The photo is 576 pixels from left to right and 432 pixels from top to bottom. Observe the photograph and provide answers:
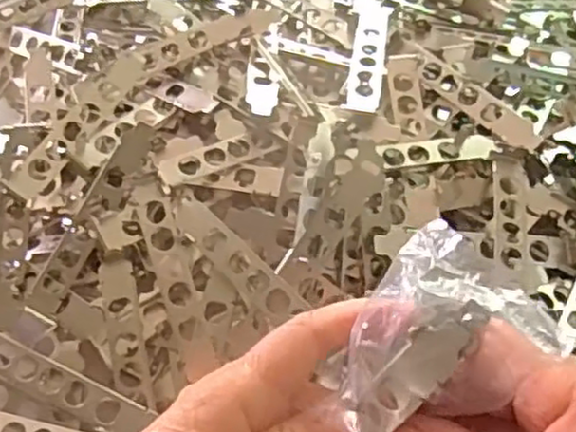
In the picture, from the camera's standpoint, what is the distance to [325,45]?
465 mm

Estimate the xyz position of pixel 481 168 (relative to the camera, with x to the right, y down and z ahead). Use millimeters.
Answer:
(114, -29, 416)

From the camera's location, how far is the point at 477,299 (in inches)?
10.21

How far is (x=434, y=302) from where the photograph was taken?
26.2 centimetres

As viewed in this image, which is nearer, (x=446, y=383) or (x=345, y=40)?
(x=446, y=383)

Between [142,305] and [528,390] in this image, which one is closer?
[528,390]

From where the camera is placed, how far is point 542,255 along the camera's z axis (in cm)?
40.3

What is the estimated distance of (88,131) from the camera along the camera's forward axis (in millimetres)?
401

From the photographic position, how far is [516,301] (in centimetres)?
25.9

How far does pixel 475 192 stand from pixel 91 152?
225mm

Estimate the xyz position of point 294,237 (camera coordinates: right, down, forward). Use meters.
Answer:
(0.003, 0.011, 0.371)

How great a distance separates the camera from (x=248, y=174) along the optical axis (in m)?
0.396

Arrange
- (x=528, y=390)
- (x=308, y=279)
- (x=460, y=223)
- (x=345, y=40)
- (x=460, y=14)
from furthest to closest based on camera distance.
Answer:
(x=460, y=14) > (x=345, y=40) > (x=460, y=223) > (x=308, y=279) > (x=528, y=390)

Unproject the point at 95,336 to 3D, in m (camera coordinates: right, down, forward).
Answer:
(-0.102, 0.064, 0.364)

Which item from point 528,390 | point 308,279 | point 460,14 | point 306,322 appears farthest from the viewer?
point 460,14

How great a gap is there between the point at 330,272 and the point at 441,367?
4.71 inches

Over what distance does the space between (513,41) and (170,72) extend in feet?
0.757

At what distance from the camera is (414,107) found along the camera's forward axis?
1.399 feet

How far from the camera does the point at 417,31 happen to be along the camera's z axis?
47.5 cm

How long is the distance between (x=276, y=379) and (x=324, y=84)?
0.239 m

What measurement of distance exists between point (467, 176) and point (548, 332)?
0.176 m
